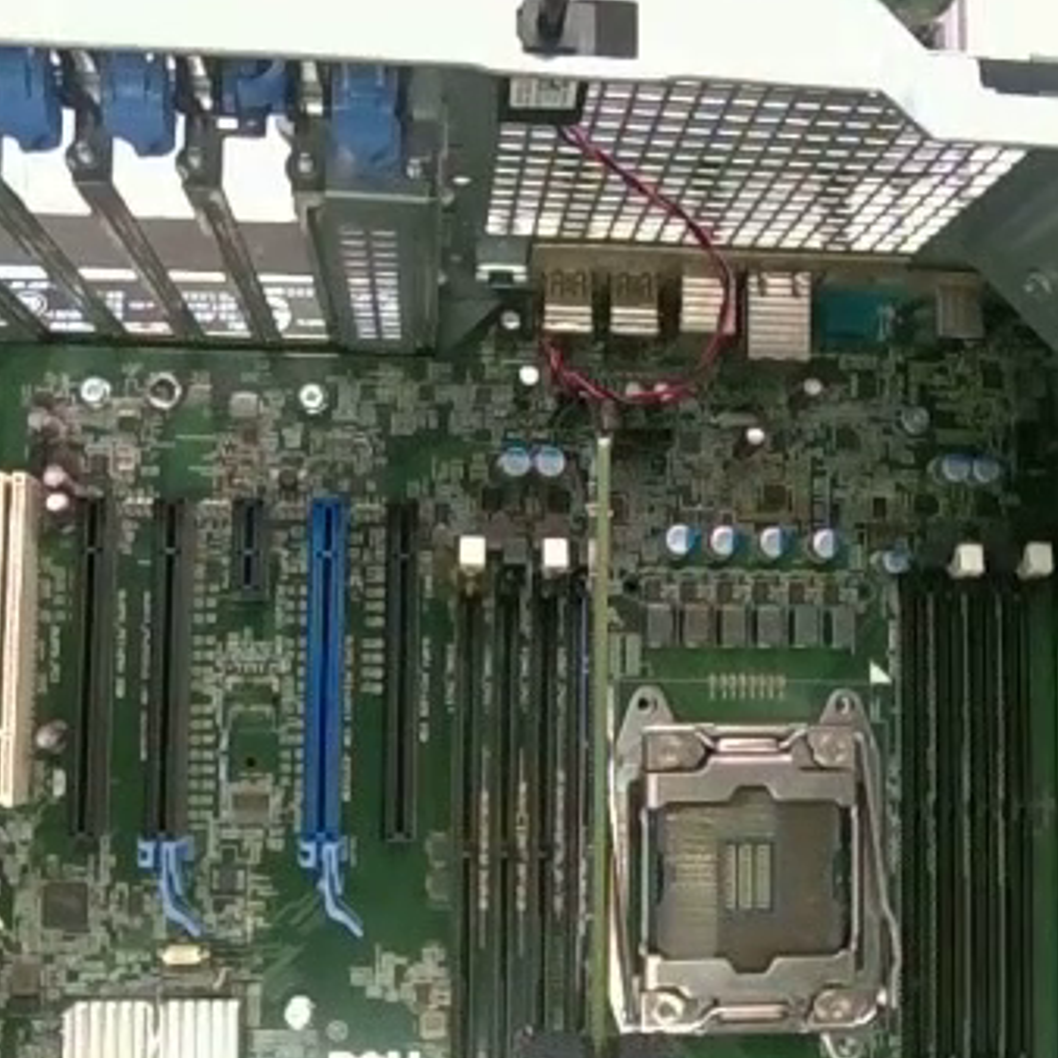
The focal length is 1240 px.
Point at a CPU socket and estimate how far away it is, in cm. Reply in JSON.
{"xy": [749, 865], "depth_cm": 33.9}
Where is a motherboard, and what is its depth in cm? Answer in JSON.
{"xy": [383, 721], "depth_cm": 33.4}
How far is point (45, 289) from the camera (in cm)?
29.4
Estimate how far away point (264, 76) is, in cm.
22.1
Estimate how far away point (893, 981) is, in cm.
33.8
